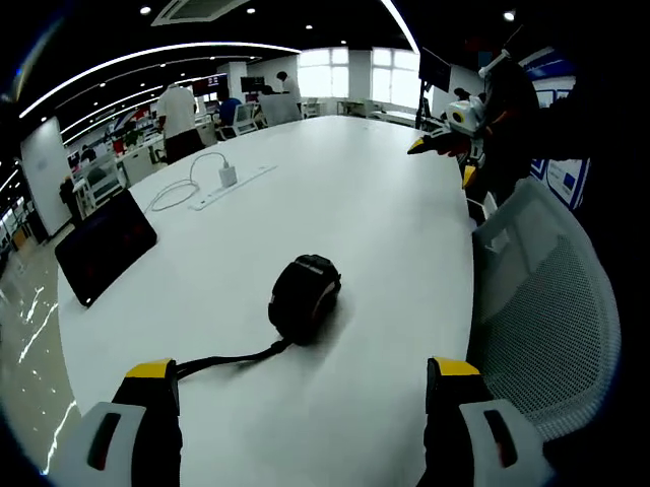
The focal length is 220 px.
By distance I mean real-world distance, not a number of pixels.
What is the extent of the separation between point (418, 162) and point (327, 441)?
815 mm

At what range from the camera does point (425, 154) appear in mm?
738

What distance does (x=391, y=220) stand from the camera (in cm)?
39.1

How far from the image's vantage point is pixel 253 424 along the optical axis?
164 mm

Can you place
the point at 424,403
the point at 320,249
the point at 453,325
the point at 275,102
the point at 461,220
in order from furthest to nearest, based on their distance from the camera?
1. the point at 275,102
2. the point at 461,220
3. the point at 320,249
4. the point at 453,325
5. the point at 424,403

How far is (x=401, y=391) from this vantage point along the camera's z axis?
18.4 centimetres

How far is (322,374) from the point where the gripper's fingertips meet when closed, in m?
0.111

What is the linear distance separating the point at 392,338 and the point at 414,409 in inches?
3.61

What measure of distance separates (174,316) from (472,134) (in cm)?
57.9

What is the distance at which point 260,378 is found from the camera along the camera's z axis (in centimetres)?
20.2

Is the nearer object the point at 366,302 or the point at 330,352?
the point at 330,352

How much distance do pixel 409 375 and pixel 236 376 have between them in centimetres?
19.2

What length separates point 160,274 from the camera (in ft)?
1.009

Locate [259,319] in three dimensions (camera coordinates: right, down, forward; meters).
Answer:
(-0.064, 0.076, 0.254)

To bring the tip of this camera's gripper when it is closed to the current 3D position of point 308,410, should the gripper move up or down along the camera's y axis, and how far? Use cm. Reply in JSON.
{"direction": "down", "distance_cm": 9.5}

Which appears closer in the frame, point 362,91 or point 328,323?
point 328,323

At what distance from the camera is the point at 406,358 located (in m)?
0.211

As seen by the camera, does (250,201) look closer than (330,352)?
No

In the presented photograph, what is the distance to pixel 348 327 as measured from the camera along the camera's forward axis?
0.244 meters

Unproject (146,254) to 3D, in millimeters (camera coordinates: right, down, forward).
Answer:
(-335, -8, 346)

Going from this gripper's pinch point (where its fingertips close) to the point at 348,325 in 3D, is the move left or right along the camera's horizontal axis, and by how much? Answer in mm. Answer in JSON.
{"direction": "right", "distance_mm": 41}

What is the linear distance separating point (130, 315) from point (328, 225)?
378mm

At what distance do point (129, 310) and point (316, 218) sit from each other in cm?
37.5

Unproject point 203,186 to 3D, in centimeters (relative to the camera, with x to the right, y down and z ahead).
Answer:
(-31.0, -20.6, 54.0)

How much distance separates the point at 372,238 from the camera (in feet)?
1.161

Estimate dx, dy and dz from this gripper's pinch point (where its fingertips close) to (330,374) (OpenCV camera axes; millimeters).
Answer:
(17, 66, 89)

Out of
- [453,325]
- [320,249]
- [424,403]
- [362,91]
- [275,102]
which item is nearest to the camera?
[424,403]
